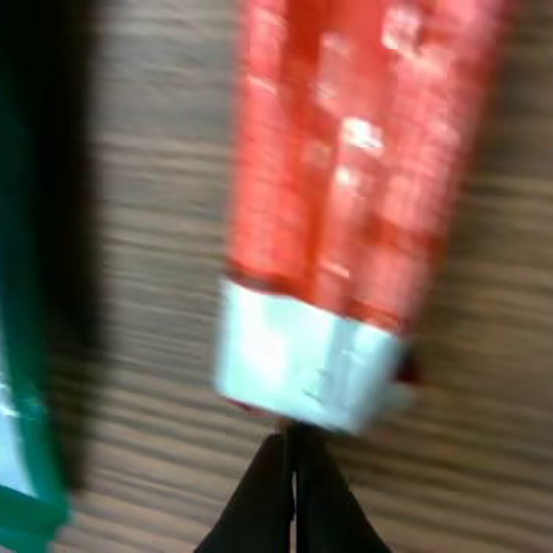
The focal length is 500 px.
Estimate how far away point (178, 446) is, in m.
0.10
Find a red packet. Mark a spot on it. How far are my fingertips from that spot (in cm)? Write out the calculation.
Where the fingertips would meet: pixel (293, 458), depth ≈ 9.5 cm
Red packet: pixel (366, 74), depth ≈ 5.4 cm
Forward = object depth − fingertip depth = 5.4 − 9.5 = -4.1 cm
Right of the fingertips ≈ 0.8 cm
Down from the fingertips ≈ -5.7 cm
Distance = √(forward² + right² + down²) = √((-4.1)² + 0.8² + (-5.7)²) = 7.1 cm
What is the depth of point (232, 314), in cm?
6.9
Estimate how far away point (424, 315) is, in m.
0.08
